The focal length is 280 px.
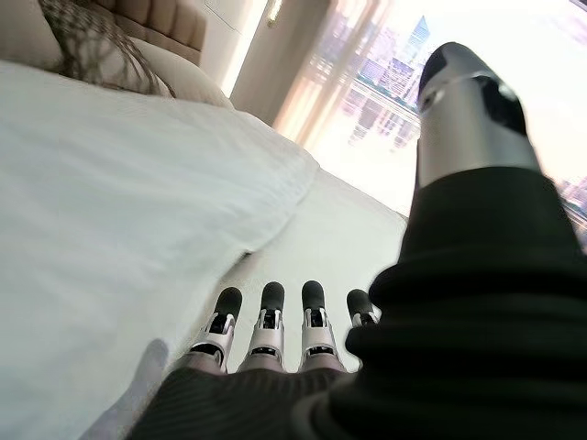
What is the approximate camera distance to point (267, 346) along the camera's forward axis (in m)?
0.097

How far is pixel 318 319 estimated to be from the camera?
0.115 metres

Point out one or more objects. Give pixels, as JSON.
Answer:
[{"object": "window", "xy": [394, 82]}]

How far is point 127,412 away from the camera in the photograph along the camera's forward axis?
181mm

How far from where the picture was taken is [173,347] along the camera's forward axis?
22.4 cm

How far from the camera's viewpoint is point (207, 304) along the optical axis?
26.6 centimetres

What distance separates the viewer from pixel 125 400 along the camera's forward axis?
0.187 meters

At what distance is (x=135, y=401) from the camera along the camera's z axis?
187mm
